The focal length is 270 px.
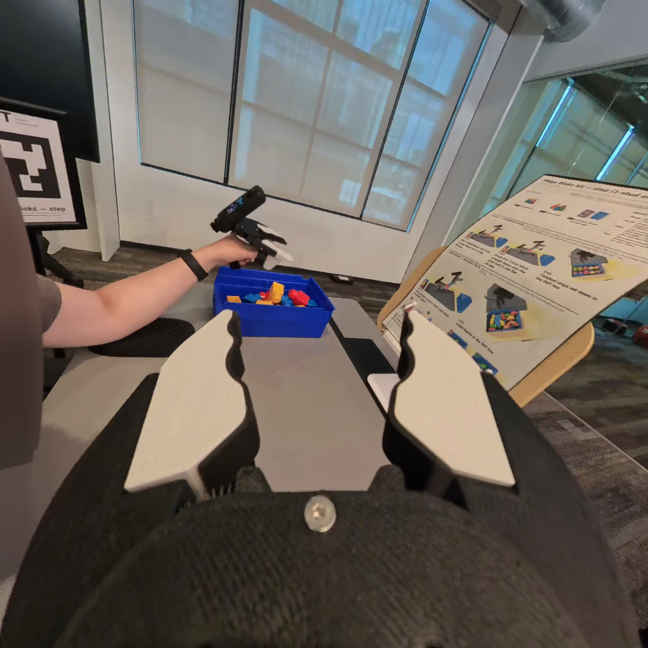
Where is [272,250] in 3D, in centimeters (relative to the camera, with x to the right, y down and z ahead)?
(-11.6, -16.5, 60.9)

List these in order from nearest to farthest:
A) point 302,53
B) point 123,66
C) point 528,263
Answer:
point 528,263 → point 123,66 → point 302,53

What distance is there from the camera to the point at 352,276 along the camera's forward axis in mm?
3624

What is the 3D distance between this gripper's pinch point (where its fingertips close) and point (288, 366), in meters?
0.509

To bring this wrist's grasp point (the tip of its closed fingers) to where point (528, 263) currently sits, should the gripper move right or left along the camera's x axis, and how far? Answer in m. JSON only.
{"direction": "right", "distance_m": 0.330}

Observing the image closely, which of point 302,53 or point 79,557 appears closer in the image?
point 79,557

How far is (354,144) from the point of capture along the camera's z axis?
2.873 metres

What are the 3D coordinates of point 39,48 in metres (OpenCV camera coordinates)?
(-1.004, -0.976, 0.961)

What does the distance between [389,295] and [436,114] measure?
6.663 feet

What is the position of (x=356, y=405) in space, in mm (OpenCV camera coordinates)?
(71, 176, 585)

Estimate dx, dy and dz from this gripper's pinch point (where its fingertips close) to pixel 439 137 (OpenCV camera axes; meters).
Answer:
(1.324, -2.116, 2.956)

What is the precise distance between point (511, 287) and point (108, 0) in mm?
3124

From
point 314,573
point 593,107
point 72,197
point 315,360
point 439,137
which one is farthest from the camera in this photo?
point 593,107

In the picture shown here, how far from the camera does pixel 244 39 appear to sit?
2.211 metres

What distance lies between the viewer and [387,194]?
3.266 m

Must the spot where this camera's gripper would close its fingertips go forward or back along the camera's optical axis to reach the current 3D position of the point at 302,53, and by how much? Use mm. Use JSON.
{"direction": "forward", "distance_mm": 2222}

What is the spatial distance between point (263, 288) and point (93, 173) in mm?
2145

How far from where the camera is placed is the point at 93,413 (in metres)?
0.420

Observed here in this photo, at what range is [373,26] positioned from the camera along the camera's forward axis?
2418mm

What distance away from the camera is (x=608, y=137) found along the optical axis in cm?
378.3

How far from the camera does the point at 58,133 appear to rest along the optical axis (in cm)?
72.4

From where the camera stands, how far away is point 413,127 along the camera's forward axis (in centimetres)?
296.0

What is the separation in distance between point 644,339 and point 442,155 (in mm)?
5255

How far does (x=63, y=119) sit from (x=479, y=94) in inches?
146.70

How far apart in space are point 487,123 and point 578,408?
2907mm

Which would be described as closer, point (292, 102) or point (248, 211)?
point (248, 211)

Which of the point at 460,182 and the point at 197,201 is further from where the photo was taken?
the point at 460,182
